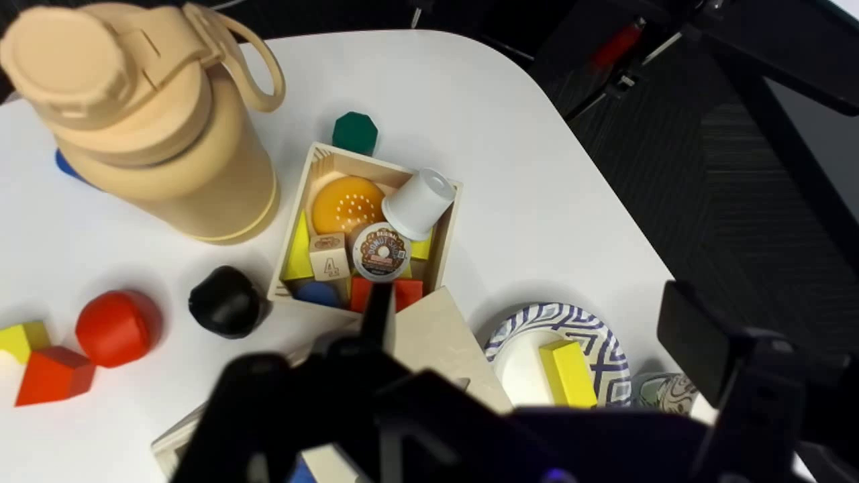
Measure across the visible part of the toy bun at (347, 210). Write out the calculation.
Actual size ≈ 5.4 cm
Endpoints: (347, 235), (349, 176)
Size in pixels = √((349 − 347)² + (235 − 176)²) = 59 px
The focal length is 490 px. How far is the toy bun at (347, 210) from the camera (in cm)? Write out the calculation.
Depth = focal length × actual size ÷ size in pixels = 490 × 5.4 ÷ 59 = 44.8 cm
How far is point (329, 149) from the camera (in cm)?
39.8
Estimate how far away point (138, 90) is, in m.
0.21
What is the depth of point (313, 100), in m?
0.46
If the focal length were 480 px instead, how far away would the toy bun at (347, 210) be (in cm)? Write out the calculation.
Depth = focal length × actual size ÷ size in pixels = 480 × 5.4 ÷ 59 = 43.9 cm
